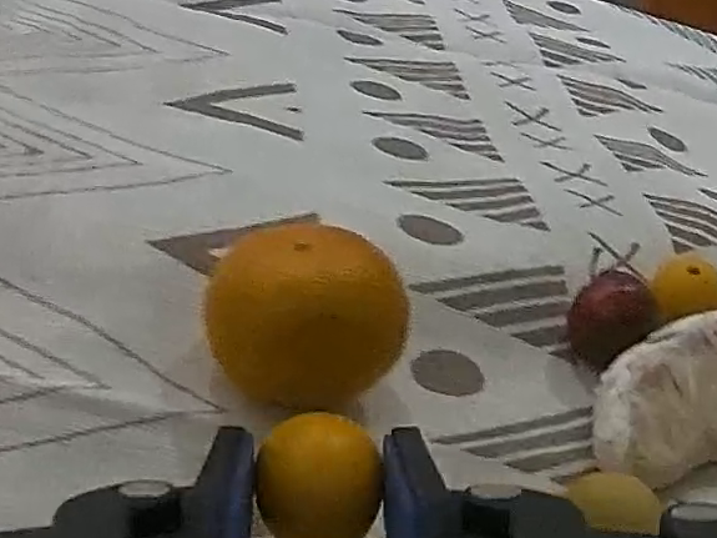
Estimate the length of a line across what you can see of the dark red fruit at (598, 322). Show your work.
Physical size ≈ 2.6 cm
Opposite edges: (570, 344), (648, 286)
Apparent size = √((648 − 570)² + (344 − 286)²) = 97 px
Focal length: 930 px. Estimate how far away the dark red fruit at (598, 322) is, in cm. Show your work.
Distance from the camera = focal length × physical size ÷ apparent size = 930 × 2.6 ÷ 97 = 24.9 cm
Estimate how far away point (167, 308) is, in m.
0.215
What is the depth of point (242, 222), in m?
0.248
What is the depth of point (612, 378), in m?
0.218
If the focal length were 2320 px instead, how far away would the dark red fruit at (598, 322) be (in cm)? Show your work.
Distance from the camera = focal length × physical size ÷ apparent size = 2320 × 2.6 ÷ 97 = 62.2 cm
